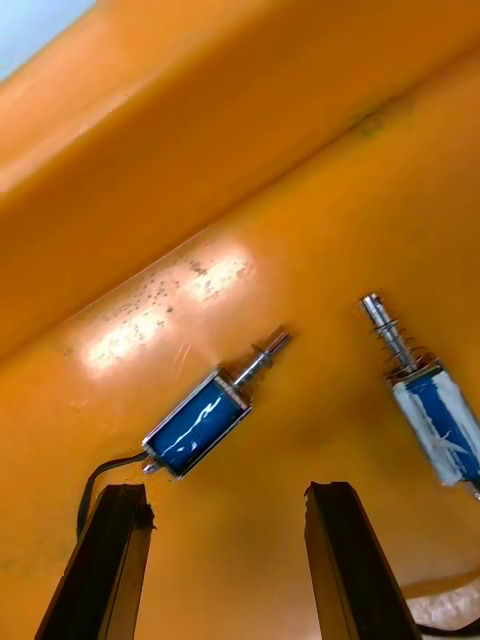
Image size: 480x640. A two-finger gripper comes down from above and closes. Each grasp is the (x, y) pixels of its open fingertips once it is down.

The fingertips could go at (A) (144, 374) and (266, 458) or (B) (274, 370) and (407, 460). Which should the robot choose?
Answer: A

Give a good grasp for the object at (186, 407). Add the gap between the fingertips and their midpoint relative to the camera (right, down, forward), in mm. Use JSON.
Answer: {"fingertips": [[158, 373], [247, 463]], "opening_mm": 39, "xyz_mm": [-9, 33, 120]}

